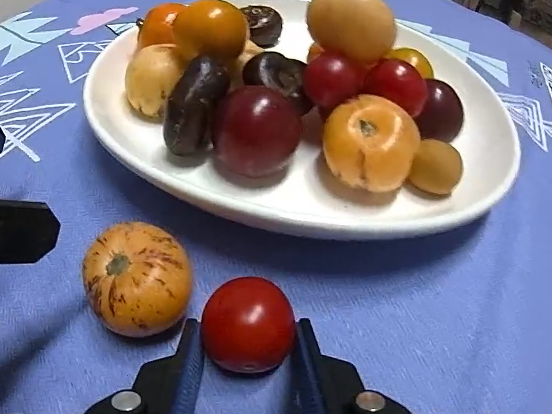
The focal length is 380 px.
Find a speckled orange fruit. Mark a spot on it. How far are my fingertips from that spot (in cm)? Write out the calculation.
Where the fingertips would meet: at (249, 341), depth ≈ 12.9 cm
Speckled orange fruit: at (137, 287), depth ≈ 11.2 cm
Forward = object depth - fingertip depth = 11.2 - 12.9 = -1.7 cm
Right of the fingertips ≈ -3.5 cm
Down from the fingertips ≈ -2.1 cm
Distance = √(forward² + right² + down²) = √((-1.7)² + (-3.5)² + (-2.1)²) = 4.4 cm
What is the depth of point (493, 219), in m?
0.176
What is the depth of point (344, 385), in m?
0.086
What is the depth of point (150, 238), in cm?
12.3
